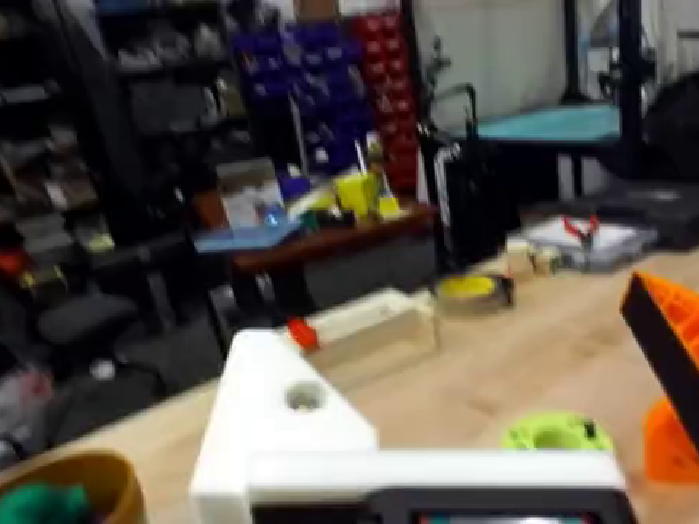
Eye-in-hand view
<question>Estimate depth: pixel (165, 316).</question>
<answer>Approximately 321.0 cm.</answer>
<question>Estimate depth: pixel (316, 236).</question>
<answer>Approximately 166.8 cm.</answer>
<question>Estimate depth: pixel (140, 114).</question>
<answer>Approximately 375.8 cm.</answer>
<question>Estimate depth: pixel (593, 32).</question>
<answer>Approximately 280.2 cm.</answer>
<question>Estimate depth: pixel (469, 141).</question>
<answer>Approximately 239.6 cm.</answer>
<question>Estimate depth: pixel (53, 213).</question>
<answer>Approximately 363.0 cm.</answer>
